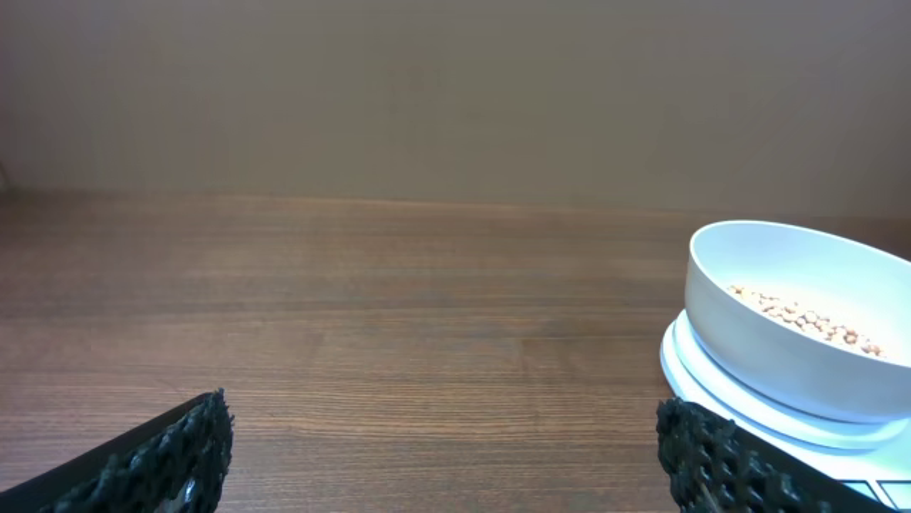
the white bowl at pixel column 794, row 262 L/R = right
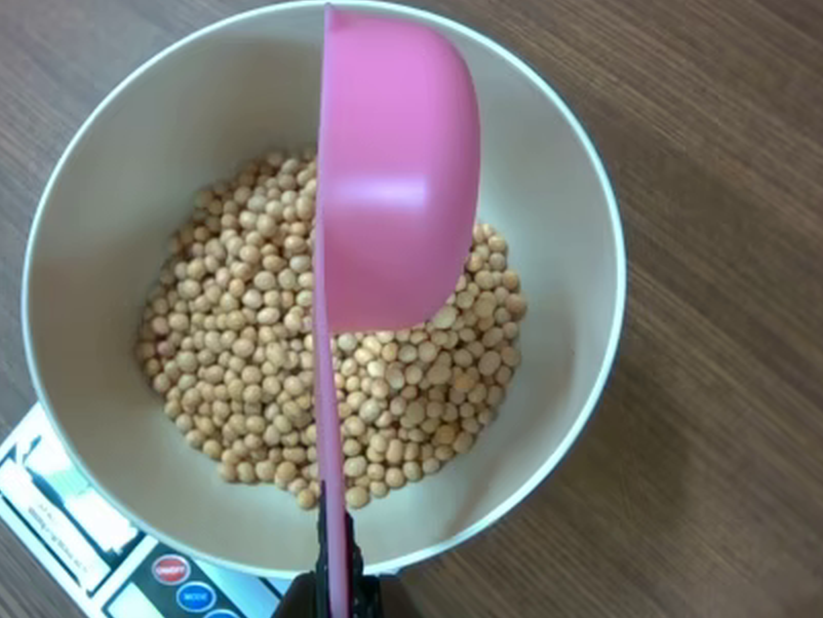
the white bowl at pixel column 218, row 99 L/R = left
